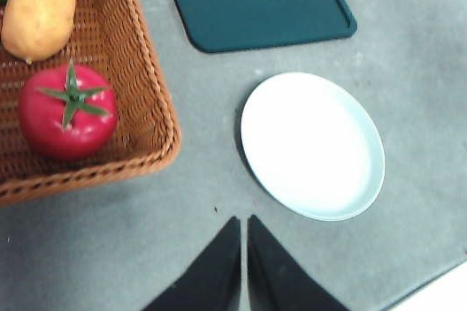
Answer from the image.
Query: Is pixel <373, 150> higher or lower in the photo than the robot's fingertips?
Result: Higher
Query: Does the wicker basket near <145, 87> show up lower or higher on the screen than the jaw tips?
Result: Higher
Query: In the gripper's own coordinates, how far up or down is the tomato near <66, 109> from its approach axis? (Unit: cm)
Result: 2.3 cm down
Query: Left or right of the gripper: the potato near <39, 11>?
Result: Left
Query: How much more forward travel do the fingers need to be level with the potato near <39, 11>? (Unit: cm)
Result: 25.9 cm
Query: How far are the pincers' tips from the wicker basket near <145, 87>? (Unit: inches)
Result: 11.1 in
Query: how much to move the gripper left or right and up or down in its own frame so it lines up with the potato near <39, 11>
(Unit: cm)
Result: 17.9 cm to the left, then 4.6 cm up
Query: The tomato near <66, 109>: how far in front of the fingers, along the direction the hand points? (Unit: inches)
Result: 7.7 in
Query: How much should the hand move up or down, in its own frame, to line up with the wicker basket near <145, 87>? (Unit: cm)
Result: 2.4 cm down
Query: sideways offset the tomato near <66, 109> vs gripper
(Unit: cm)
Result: 13.9 cm to the left
